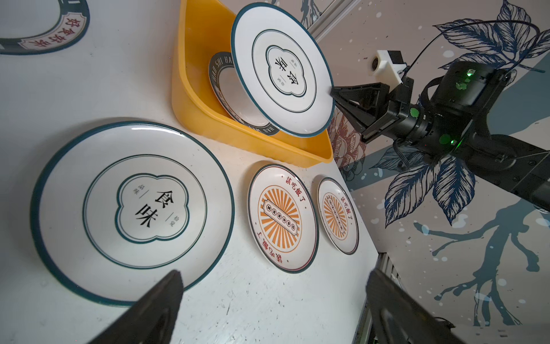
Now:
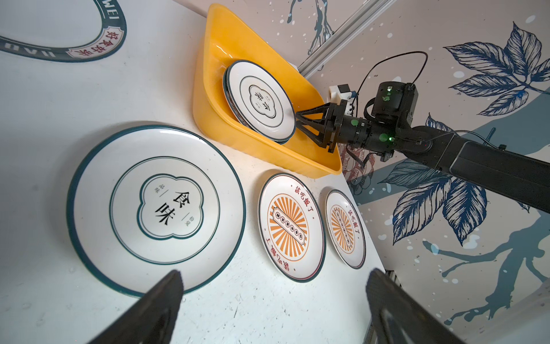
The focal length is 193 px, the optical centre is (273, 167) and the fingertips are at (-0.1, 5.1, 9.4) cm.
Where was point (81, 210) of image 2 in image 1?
[49, 220]
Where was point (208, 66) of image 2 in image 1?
[183, 57]
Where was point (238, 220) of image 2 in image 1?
[227, 215]
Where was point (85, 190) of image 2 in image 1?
[52, 197]
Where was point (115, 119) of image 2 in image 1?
[84, 117]
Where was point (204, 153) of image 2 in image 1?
[187, 148]
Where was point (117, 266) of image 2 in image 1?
[95, 275]
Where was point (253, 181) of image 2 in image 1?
[241, 175]
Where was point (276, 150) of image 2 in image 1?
[264, 141]
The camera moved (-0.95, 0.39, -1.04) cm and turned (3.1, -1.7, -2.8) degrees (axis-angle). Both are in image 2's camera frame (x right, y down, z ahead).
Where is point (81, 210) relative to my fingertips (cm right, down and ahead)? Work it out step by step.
In image 1: (49, 220)
Lens distortion: small
Without the rotation = (49, 220) rotated by (-3.1, 1.7, 2.8) degrees = (56, 219)
Parallax in x = 56 − 81 = -25 px
Pixels from centre = 56 − 273 = -217 px
Depth = (focal length × move right − pixels from centre × move ahead) / parallax = (193 × (-0.95) − (-217) × (-1.04)) / (-25) = (-183.35 − 225.68) / (-25) = -409.03 / (-25) = 16.4 cm
Right of the camera ≈ -16.4 cm
Down from the camera ≈ 3.4 cm
From the fingertips = (right, down, depth) − fingertips = (-16.4, 3.4, 16.4) − (-0.1, 5.1, 9.4) = (-16.3, -1.7, 7.0) cm
Is that point where the fingertips would close? no
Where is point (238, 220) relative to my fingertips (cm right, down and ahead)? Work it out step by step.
In image 1: (227, 215)
Lens distortion: small
Without the rotation = (227, 215) rotated by (-3.1, 1.7, 2.8) degrees = (230, 224)
Parallax in x = 230 − 238 = -8 px, too small to triangulate
Depth by eye ≈ 27.0 cm
Right of the camera ≈ -4.9 cm
Down from the camera ≈ 6.8 cm
From the fingertips = (right, down, depth) − fingertips = (-4.9, 6.8, 27.0) − (-0.1, 5.1, 9.4) = (-4.8, 1.7, 17.6) cm
Is that point where the fingertips would close? no
